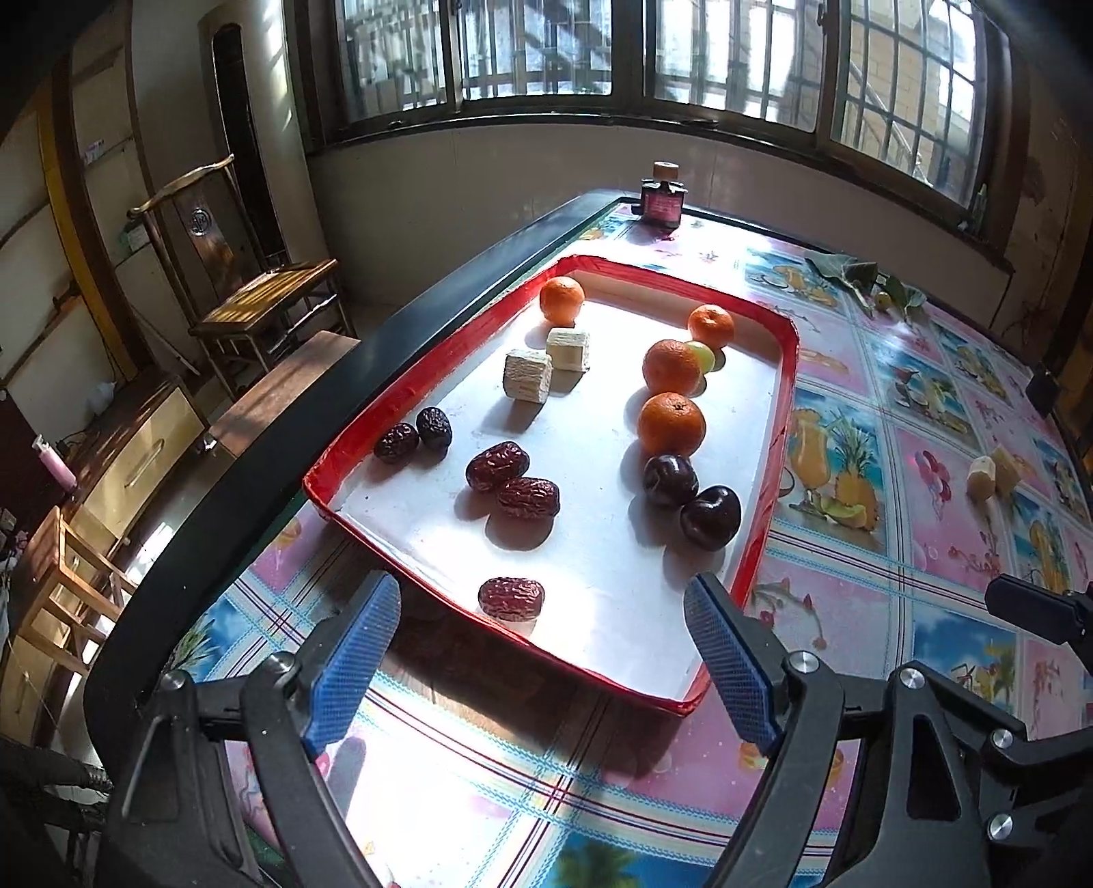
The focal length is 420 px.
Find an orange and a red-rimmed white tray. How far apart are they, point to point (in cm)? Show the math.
Orange: at (669, 421), depth ≈ 20.5 cm
Red-rimmed white tray: at (613, 562), depth ≈ 18.8 cm
Gap in the image plane ≈ 7.4 cm
Depth gap = 20.5 − 18.8 = 1.7 cm
Total distance = √(gap in the image plane² + depth gap²) = √(7.4² + 1.7²) = 7.6 cm
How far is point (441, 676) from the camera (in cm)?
15.4
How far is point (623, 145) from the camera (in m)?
0.991
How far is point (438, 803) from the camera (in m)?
0.116
